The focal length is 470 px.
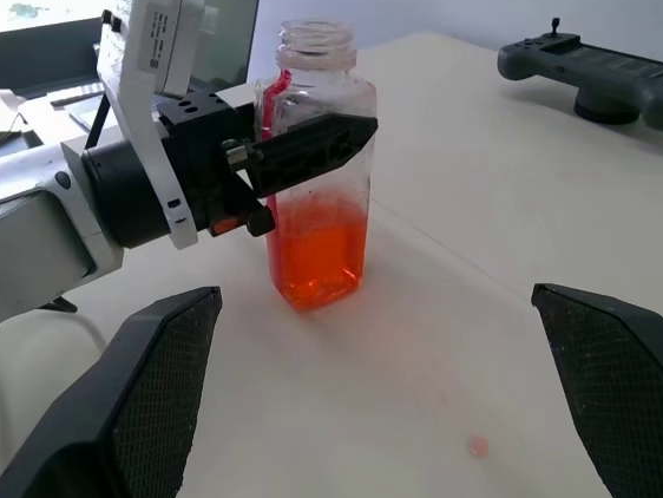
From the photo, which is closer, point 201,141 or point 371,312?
point 201,141

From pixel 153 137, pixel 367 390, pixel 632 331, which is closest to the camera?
pixel 632 331

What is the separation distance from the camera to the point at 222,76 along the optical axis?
3.128 feet

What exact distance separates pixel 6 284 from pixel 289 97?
0.450 ft

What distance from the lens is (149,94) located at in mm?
174

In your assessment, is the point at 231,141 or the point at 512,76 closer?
the point at 231,141

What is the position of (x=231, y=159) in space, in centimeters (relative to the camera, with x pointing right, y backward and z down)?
(-4.2, -19.8, -3.8)

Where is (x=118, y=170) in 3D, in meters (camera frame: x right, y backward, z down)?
(-0.090, -0.196, -0.033)

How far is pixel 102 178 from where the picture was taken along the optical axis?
0.194 metres

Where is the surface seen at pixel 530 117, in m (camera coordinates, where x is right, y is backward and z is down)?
(0.214, -0.501, -0.142)

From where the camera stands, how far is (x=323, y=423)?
0.755 feet

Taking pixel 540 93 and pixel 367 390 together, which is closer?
pixel 367 390

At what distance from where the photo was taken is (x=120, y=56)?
166 mm

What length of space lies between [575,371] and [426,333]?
188 millimetres

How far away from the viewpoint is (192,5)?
166 mm

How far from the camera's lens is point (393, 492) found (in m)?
0.202

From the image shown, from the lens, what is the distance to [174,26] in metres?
0.166

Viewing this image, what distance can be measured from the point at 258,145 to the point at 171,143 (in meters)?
0.037

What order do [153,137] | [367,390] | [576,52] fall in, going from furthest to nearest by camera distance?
[576,52], [367,390], [153,137]

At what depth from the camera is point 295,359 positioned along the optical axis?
10.31 inches

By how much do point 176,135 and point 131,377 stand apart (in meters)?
0.157

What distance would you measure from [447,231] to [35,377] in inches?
11.11

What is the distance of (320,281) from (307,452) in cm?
9.7
